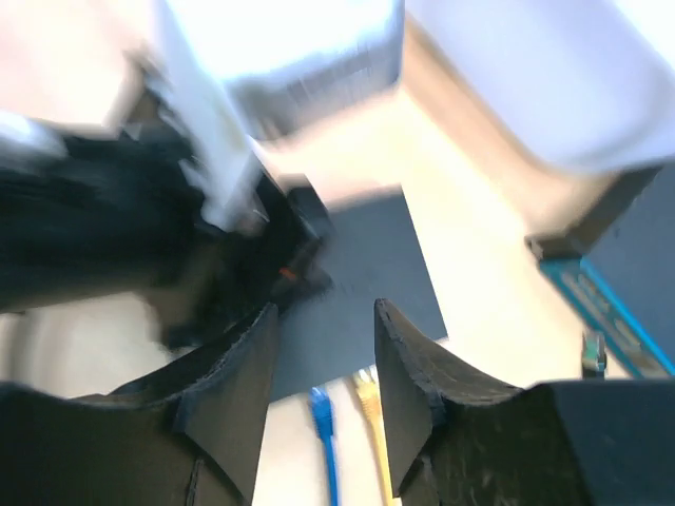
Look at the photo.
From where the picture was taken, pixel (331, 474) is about 10.1 in away.
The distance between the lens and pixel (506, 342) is 11.4 in.
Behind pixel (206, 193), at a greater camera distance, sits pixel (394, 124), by 6.2 in.
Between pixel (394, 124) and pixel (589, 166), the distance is 5.0 in.
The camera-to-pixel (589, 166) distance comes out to 10.1 in.
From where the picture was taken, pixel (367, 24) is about 3.6 in away.
